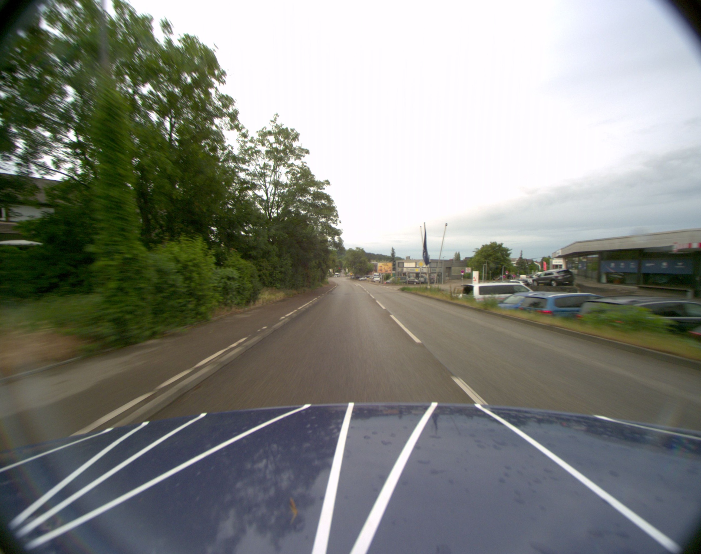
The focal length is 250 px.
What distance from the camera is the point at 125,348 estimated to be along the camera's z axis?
16.9ft

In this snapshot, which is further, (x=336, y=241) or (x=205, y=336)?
(x=336, y=241)

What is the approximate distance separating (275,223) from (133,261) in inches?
646

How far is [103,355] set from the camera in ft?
15.7

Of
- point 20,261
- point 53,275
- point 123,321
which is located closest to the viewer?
point 123,321

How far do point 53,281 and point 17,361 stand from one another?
11746 mm

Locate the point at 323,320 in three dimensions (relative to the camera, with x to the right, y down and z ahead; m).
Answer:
(-1.13, 1.61, 9.73)

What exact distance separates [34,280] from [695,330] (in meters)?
22.5

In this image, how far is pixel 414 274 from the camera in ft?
215

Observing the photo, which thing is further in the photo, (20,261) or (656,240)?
(656,240)

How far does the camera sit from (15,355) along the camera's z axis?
3.89m

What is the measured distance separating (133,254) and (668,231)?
93.4 feet

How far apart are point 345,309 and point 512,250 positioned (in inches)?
3315

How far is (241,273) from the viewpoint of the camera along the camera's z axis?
11.1 meters

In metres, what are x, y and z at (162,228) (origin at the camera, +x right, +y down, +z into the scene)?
(-11.42, -3.06, 14.87)

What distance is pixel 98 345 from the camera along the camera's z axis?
4601 mm

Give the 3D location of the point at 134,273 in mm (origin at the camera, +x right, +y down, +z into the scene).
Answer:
(-4633, -122, 5247)

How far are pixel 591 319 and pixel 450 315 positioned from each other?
13.2ft

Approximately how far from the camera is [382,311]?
11030 mm

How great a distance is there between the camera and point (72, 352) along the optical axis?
14.6 feet

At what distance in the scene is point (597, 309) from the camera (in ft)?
20.1

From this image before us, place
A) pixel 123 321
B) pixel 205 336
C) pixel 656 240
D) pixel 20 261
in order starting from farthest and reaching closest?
pixel 656 240 > pixel 20 261 > pixel 205 336 > pixel 123 321

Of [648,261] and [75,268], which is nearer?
[75,268]
